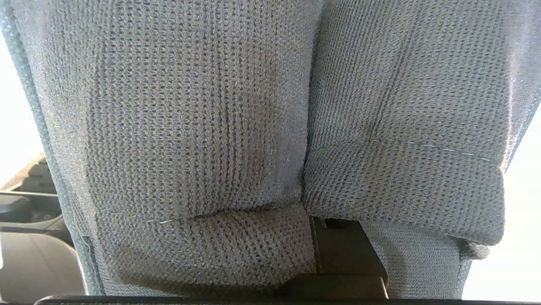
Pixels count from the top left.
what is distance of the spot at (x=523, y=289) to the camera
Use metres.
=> 0.593m
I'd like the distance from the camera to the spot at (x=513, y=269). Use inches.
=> 22.6in
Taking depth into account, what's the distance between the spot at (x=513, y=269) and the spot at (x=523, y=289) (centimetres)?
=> 6.7cm
